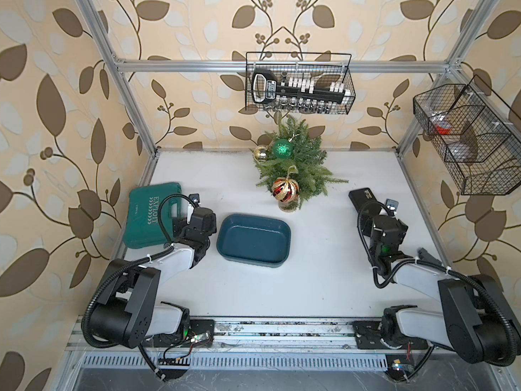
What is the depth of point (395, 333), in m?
0.658
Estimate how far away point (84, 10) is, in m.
0.789
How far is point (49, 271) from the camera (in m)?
0.677
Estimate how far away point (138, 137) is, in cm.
116.9
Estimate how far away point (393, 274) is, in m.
0.641
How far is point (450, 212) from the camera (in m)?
0.961
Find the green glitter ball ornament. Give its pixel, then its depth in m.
(283, 148), 0.718 m
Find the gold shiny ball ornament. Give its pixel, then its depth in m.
(261, 153), 0.798 m
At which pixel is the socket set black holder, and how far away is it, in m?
(265, 88), 0.868 m
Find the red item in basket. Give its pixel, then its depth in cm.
(442, 127), 82.7 cm
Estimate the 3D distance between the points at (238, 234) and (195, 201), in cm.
23.9
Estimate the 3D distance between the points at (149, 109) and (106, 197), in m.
0.405
